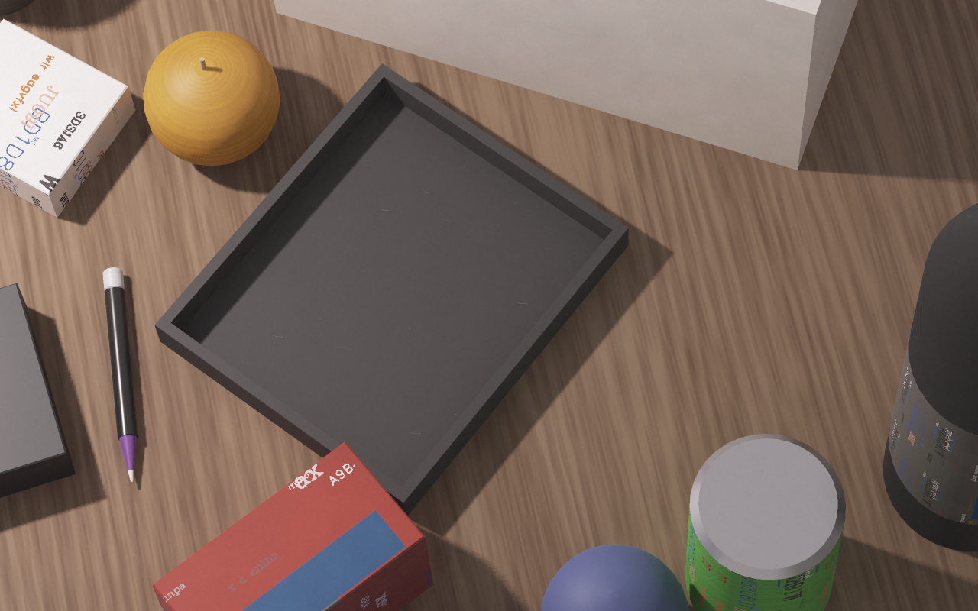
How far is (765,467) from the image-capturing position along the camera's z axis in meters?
1.50

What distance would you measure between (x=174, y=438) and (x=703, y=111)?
326 millimetres

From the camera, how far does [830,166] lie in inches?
66.45

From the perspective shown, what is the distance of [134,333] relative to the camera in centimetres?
166.3

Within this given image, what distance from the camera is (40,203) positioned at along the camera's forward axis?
5.531 feet

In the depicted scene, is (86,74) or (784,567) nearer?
(784,567)

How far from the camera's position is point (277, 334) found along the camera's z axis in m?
1.66

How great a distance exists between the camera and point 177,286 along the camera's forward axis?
5.489 ft

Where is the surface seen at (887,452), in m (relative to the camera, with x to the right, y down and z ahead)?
(0.201, 0.074, 1.591)

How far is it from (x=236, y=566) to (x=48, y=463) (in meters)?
0.14

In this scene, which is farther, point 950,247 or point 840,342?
point 840,342

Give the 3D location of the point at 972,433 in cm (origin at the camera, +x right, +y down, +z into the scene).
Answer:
(22.3, 5.9, 145.7)

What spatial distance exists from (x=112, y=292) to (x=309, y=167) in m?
0.12

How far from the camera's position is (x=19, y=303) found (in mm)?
1638

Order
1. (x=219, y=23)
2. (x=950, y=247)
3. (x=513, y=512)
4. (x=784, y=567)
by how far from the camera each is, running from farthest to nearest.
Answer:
1. (x=219, y=23)
2. (x=513, y=512)
3. (x=784, y=567)
4. (x=950, y=247)

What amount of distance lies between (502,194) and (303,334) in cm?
13.1

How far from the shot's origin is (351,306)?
5.450 feet
